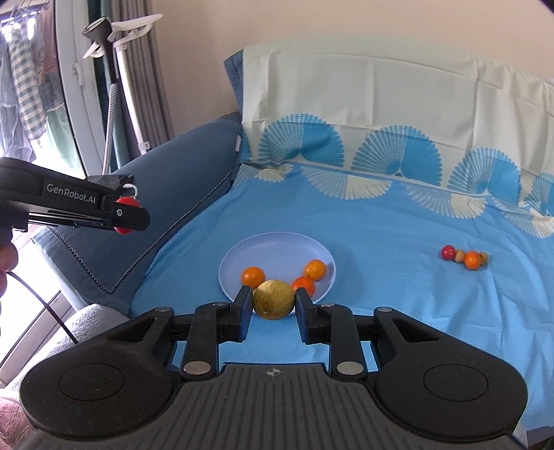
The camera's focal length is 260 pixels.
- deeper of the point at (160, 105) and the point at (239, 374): the point at (160, 105)
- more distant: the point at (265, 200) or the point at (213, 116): the point at (213, 116)
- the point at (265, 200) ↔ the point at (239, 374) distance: 59.2 centimeters
